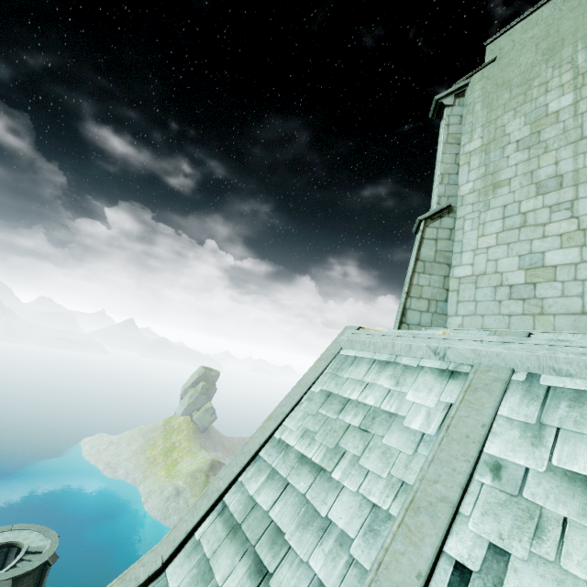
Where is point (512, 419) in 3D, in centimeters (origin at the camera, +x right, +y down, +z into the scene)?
(296, 171, 397)

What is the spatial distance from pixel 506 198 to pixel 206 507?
386 inches

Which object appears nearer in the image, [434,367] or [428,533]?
[428,533]

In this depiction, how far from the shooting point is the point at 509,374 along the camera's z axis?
4.49 m

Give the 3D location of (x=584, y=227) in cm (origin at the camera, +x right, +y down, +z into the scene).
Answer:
(587, -132, 591)

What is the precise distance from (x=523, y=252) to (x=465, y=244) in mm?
1418

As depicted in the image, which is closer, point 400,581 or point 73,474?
point 400,581

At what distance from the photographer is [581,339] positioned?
14.4 ft

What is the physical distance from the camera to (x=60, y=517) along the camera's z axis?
188 ft

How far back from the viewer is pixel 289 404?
23.3 feet

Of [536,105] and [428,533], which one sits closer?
[428,533]

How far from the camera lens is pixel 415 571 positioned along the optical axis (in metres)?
3.21

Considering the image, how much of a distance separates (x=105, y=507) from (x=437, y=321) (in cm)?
8063

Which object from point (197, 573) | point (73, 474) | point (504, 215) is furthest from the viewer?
point (73, 474)

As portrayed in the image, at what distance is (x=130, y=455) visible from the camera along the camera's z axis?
72.8m

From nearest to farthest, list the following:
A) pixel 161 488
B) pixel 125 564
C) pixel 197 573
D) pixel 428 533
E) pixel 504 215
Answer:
pixel 428 533 < pixel 197 573 < pixel 504 215 < pixel 125 564 < pixel 161 488

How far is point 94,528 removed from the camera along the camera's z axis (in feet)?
180

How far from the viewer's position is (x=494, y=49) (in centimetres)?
891

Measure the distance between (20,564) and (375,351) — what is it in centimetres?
3481

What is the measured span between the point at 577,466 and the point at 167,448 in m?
86.2

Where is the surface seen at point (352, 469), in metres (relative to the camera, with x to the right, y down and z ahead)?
(0.96, 2.85, 4.76)

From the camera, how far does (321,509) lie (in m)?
4.50

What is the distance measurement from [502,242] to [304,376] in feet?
19.4
